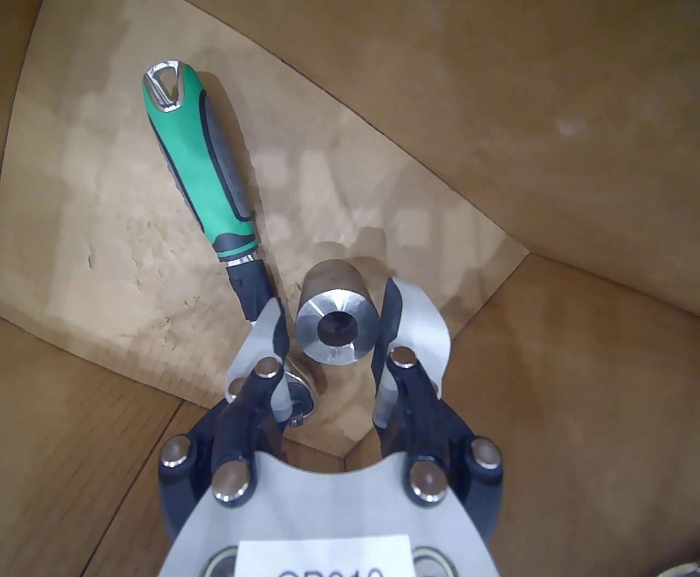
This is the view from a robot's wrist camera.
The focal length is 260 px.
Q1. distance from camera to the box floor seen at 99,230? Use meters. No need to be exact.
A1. The camera is 0.15 m from the box floor seen at 99,230.

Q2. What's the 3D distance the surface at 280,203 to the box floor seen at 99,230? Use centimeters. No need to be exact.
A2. Approximately 11 cm.

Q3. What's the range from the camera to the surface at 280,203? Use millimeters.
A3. Depth: 147 mm.

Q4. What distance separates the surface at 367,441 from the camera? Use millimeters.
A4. It's about 219 mm away.

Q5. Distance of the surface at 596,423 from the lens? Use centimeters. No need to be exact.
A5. The depth is 11 cm.

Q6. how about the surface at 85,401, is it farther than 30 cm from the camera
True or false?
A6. false

